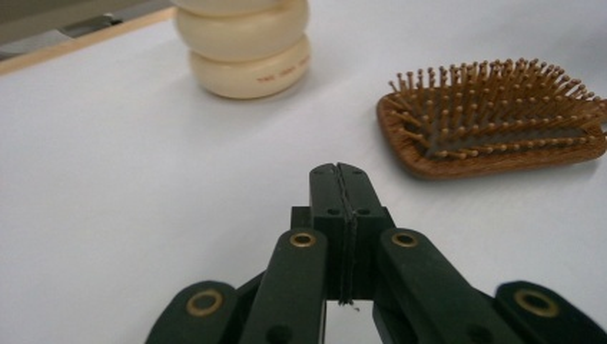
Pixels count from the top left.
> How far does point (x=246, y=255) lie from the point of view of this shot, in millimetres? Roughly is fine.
162
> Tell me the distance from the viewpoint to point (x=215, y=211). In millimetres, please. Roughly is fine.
182
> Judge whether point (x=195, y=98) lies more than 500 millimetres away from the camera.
nope
